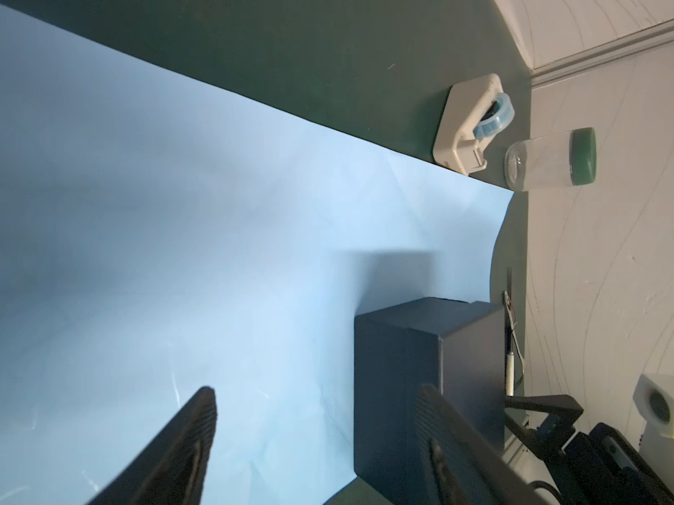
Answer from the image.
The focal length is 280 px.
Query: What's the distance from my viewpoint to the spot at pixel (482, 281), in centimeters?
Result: 44.8 cm
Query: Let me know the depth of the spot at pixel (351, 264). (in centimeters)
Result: 23.1 cm
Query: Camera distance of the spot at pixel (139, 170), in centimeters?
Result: 12.5 cm
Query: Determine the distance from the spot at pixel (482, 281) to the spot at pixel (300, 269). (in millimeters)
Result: 353 mm
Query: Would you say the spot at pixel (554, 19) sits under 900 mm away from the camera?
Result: Yes
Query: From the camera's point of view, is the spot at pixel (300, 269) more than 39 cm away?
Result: No
